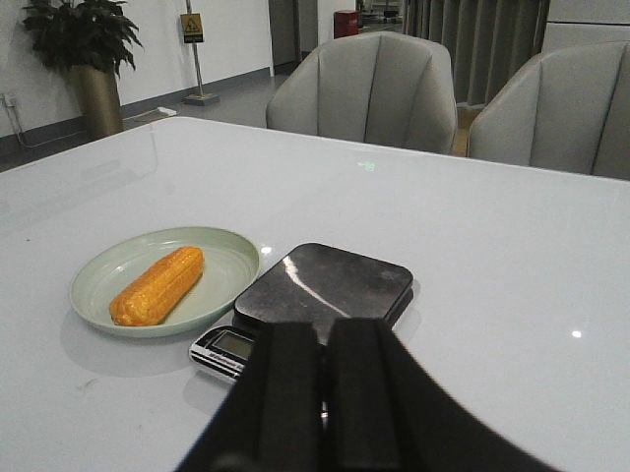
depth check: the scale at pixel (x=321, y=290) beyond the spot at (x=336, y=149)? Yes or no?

no

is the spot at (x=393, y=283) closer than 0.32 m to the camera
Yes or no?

no

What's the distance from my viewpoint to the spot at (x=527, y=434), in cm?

36.4 cm

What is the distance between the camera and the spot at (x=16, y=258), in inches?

24.2 in

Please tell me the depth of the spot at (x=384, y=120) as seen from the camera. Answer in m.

1.221 m

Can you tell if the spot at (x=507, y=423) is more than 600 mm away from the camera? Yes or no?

no

